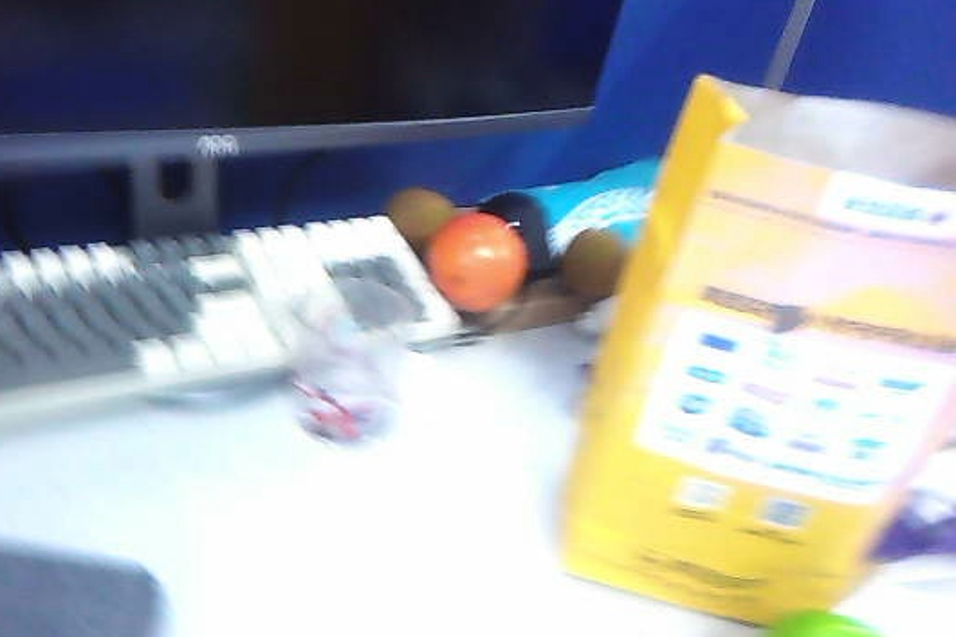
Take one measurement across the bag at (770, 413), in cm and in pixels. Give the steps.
Actual size: about 29.0 cm
Opposite edges: (722, 618), (844, 102)
Size in the image = sqrt((844 - 722)^2 + (618 - 102)^2) = 530 px
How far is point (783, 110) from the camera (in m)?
0.380
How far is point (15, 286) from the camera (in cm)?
57.4
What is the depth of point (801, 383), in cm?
37.7
